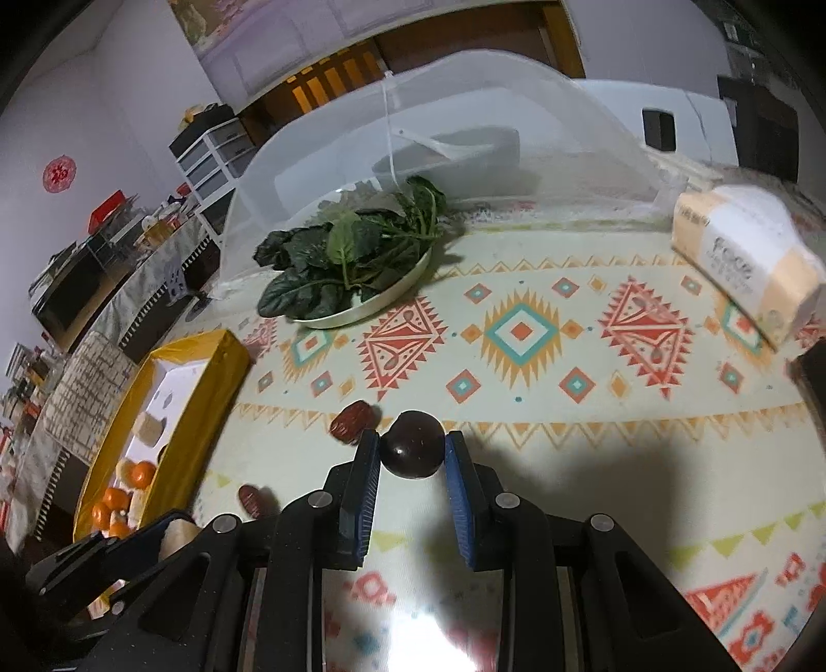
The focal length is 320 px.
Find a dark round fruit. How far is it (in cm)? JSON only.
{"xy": [411, 448], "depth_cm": 11.5}
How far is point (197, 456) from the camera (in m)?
0.23
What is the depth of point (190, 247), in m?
1.27
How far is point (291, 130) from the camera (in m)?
0.38
